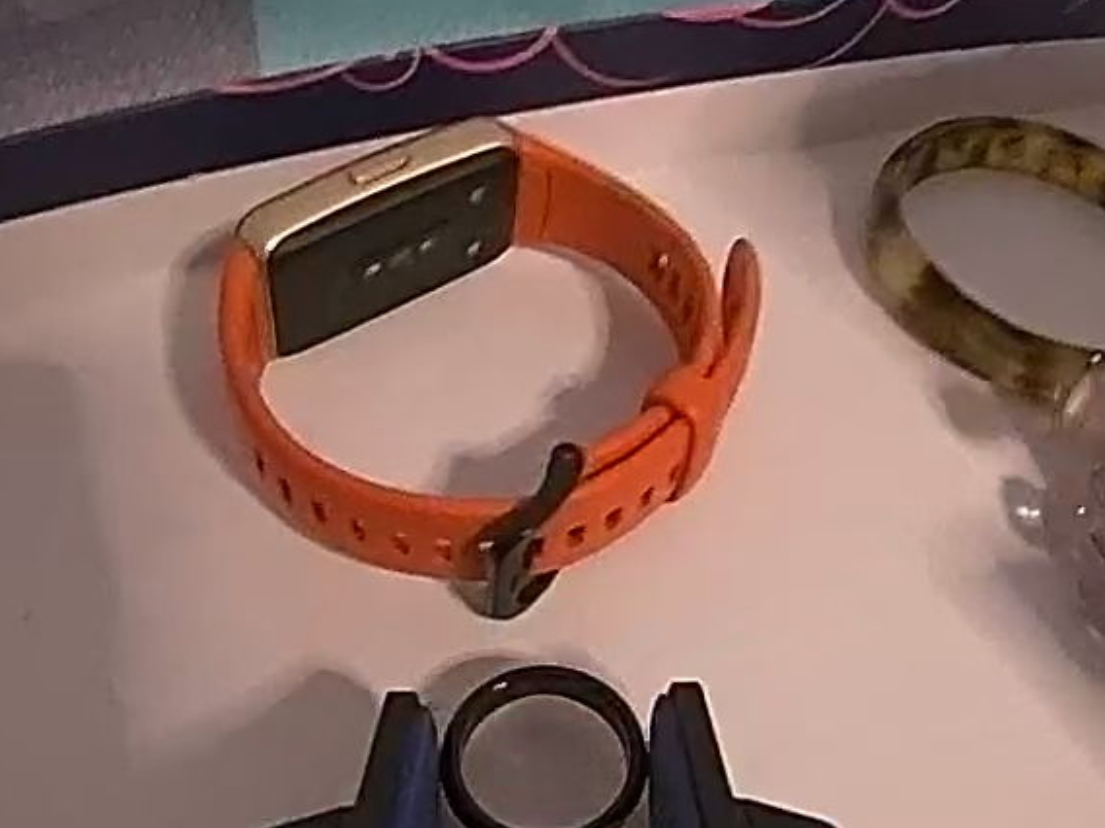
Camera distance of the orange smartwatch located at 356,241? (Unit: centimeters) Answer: 15.8 centimeters
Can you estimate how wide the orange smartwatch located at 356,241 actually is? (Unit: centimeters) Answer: 6.7 centimeters
